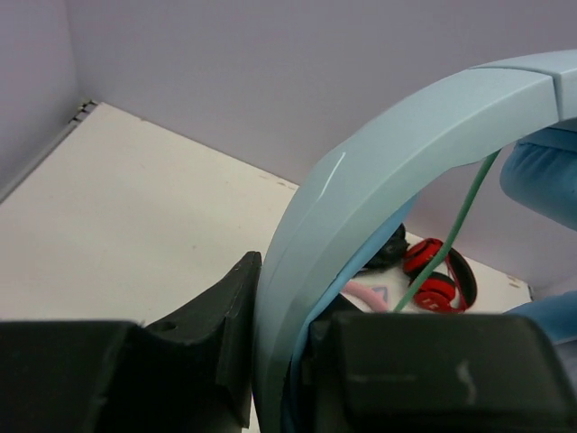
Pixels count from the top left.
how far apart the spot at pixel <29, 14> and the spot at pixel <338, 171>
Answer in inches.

26.1 inches

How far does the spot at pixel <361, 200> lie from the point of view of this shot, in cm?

7.1 centimeters

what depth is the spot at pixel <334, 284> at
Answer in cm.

7.8 centimeters

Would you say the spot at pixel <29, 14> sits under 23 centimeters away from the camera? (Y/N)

N

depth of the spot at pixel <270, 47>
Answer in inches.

22.6 inches

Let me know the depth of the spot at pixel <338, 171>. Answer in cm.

8.2 centimeters

